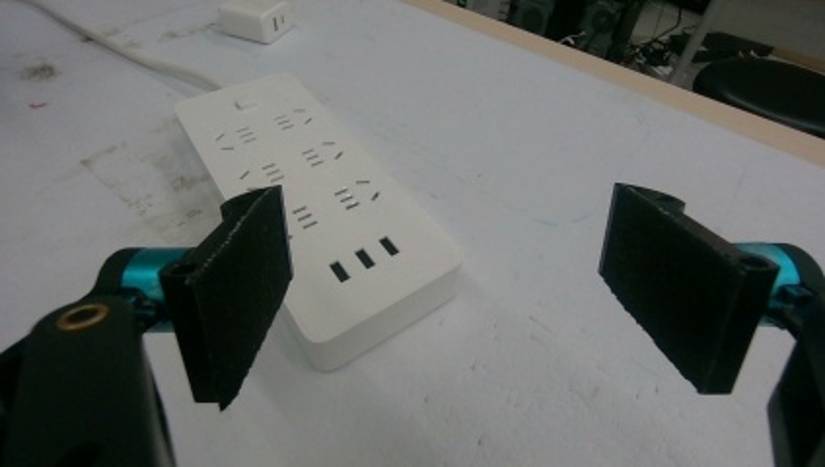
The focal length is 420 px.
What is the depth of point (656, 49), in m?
1.773
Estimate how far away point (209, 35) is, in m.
0.414
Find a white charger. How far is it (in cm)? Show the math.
Location: (255, 20)
Edges: (220, 21), (292, 21)
Size in pixels = 292 − 220 = 72 px
Real size ≈ 6.7 cm
Depth = focal length × real size / size in pixels = 420 × 6.7 / 72 = 39.1 cm
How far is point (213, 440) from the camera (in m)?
0.176
